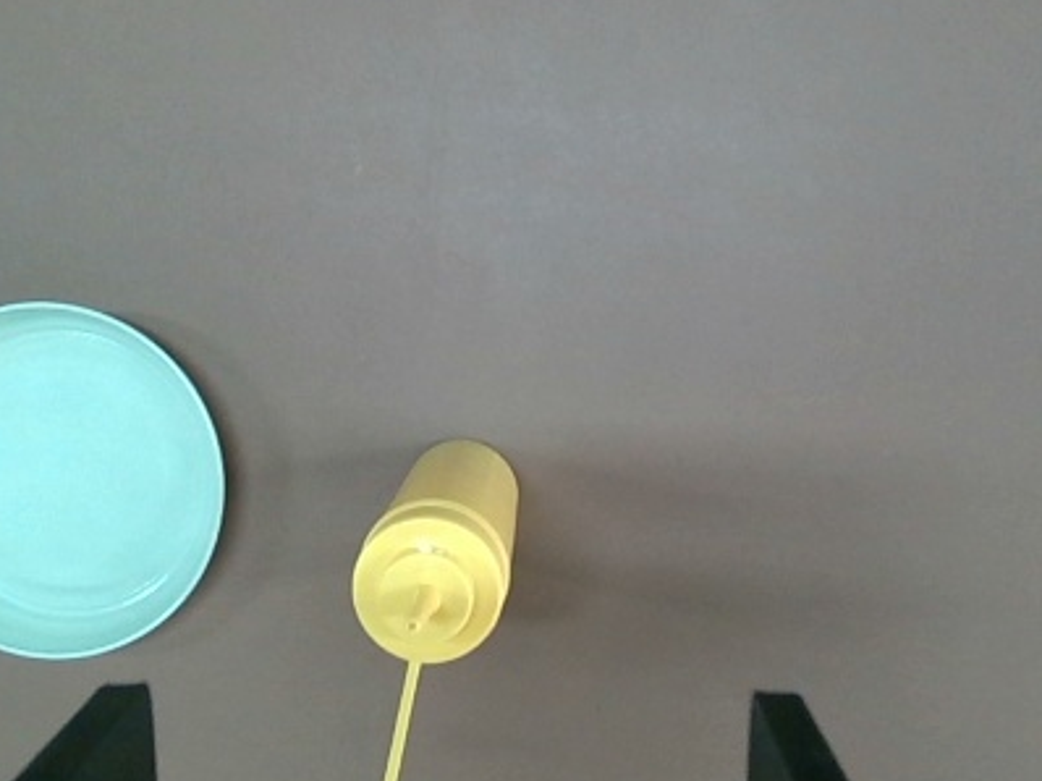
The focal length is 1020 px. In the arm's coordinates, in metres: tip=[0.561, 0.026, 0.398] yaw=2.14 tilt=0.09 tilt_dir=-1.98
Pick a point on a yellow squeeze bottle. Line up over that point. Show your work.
Yellow squeeze bottle: at (430, 577)
Where the gripper would land: (537, 424)
Offset right in the picture ≈ -0.036 m
Offset up in the picture ≈ -0.038 m
Picture right, in the arm's axes = (cos(yaw), sin(yaw)) = (cos(2.14), sin(2.14)) = (-0.539, 0.842)
Picture up, in the arm's axes = (-sin(yaw), cos(yaw)) = (-0.842, -0.539)
Move = offset right × picture right + offset up × picture up = -0.036 × (-0.539, 0.842) + (-0.038) × (-0.842, -0.539) = (0.051, -0.010) m
Target = tip + move = (0.561, 0.026) + (0.051, -0.010) = (0.612, 0.016) m
Distance to move = √(0.051² + (-0.010)²) = 0.052 m
Lined up to begin with (within 0.02 m)? 0.052 ≥ 0.02, so no
